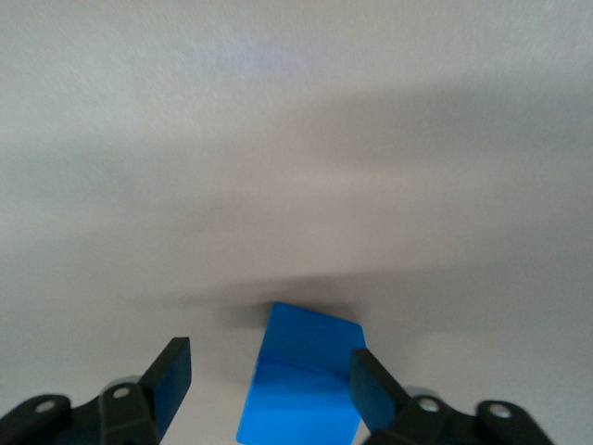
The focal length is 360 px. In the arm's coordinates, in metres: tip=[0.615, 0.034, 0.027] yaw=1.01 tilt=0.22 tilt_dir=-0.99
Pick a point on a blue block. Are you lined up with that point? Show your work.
Blue block: pixel (299, 403)
Going straight down, the gripper lands at: (275, 354)
Offset right in the image ≈ 0.013 m
Offset up in the image ≈ -0.007 m
Image right, in the arm's axes = (cos(yaw), sin(yaw)) = (cos(1.01), sin(1.01)) = (0.532, 0.847)
Image up, in the arm's axes = (-sin(yaw), cos(yaw)) = (-0.847, 0.532)
Move = offset right × image right + offset up × image up = 0.013 × (0.532, 0.847) + (-0.007) × (-0.847, 0.532) = (0.013, 0.007) m
Goal = tip + move = (0.615, 0.034) + (0.013, 0.007) = (0.628, 0.041) m
Distance to move = √(0.013² + 0.007²) = 0.015 m
Lined up (within 0.02 m)? 0.015 < 0.02, so yes
